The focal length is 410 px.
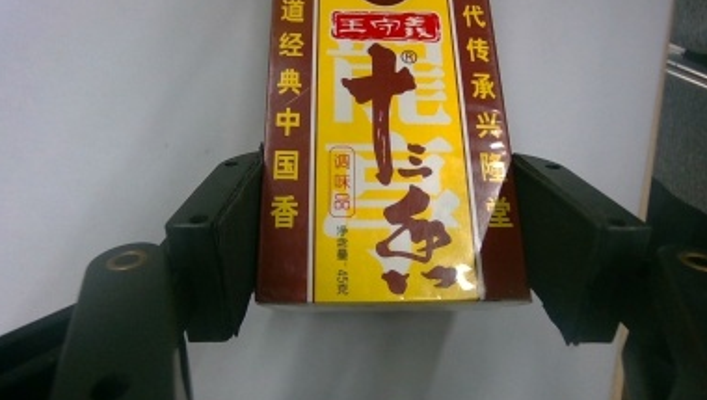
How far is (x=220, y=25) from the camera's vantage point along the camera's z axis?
0.504ft

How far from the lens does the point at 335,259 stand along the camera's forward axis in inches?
3.13

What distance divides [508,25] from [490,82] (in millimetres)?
88

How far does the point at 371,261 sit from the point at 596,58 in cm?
14.3

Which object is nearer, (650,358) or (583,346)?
(650,358)

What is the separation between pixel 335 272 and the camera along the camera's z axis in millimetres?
79

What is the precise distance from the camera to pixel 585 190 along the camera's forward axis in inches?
2.95

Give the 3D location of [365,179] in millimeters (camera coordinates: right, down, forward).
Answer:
(3, -4, 85)

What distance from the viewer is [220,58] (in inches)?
5.84

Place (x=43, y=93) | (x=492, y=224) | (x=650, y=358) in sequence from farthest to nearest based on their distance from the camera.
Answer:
(x=43, y=93), (x=492, y=224), (x=650, y=358)

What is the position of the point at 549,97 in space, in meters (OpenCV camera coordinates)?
(0.075, -0.039, 0.152)

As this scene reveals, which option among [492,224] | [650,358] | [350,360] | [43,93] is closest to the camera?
[650,358]

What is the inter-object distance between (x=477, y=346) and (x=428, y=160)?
6.4cm

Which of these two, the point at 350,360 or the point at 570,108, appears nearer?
the point at 350,360

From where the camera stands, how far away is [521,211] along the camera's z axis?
0.280 ft

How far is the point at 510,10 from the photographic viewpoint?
166mm

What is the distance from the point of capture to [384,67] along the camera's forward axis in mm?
94

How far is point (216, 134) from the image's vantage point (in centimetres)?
13.7

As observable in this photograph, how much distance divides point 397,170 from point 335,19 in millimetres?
42

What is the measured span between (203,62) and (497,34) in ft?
0.38

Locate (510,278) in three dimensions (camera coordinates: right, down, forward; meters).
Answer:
(0.031, 0.016, 0.080)
